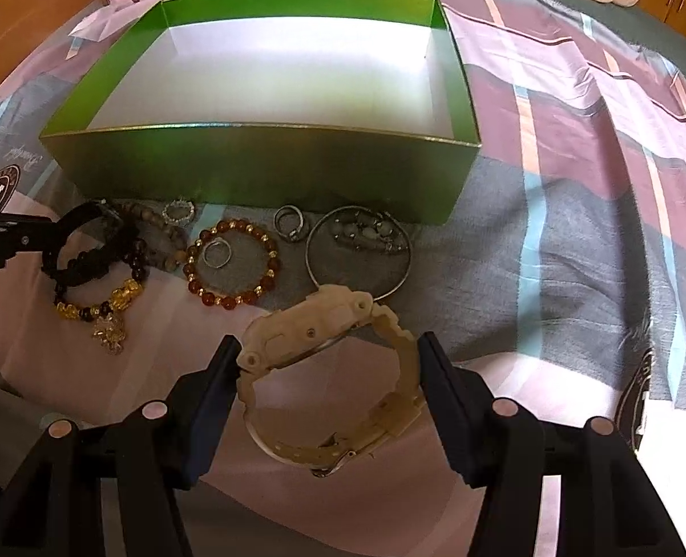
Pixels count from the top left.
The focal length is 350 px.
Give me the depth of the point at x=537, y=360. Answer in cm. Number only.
16.3

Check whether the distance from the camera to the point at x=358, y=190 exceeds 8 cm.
Yep.

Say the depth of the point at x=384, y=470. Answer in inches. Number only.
6.1

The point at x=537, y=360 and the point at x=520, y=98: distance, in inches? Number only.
9.8

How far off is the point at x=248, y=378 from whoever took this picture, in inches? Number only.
4.0

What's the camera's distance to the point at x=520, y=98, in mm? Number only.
272

